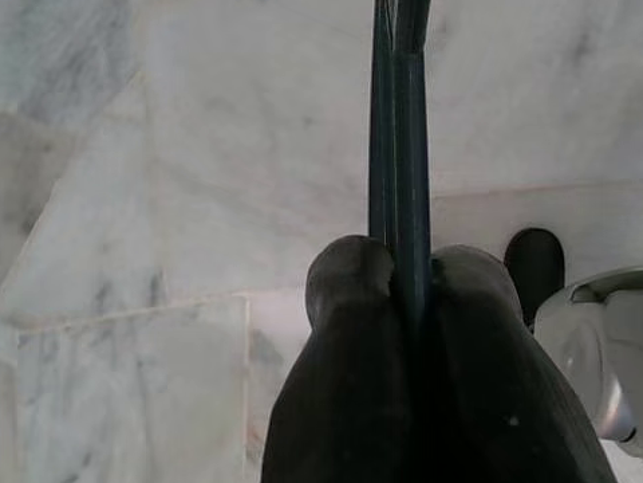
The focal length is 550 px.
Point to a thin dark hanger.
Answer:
[397,82]

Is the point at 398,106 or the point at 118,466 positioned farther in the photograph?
the point at 118,466

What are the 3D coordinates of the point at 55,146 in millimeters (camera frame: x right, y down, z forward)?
(-339, -121, 723)

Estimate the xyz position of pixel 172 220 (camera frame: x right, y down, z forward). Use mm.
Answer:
(-186, -26, 700)

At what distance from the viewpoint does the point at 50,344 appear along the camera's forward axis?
75.0 centimetres

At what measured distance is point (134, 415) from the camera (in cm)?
73.1

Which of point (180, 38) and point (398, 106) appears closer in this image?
point (398, 106)

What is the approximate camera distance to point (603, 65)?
0.586m

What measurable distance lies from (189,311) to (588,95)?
0.546m

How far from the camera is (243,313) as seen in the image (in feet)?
2.261

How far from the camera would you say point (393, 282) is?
0.081 meters

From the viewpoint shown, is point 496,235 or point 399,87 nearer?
point 399,87

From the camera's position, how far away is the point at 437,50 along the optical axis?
0.617m

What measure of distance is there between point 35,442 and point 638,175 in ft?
2.761

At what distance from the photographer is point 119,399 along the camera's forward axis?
0.734 meters

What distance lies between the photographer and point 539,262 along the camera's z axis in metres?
0.588

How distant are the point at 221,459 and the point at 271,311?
0.202m

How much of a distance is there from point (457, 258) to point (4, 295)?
31.89 inches
